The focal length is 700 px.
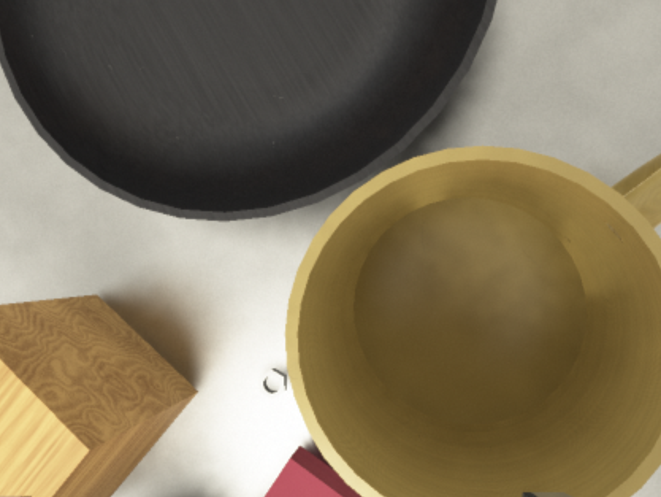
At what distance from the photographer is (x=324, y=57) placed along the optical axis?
0.27 metres

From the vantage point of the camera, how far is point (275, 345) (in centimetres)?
27.1

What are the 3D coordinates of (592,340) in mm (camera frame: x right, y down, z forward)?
(85, 30, 236)

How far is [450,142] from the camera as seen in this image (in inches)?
10.27

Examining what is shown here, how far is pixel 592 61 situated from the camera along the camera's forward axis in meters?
0.25

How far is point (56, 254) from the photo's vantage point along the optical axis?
0.29 m

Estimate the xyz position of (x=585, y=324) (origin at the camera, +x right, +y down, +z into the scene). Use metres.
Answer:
(0.087, 0.026, 0.249)

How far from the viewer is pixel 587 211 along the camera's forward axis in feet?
0.58

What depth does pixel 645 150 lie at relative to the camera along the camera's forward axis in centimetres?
25.0

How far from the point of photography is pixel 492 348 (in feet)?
0.83
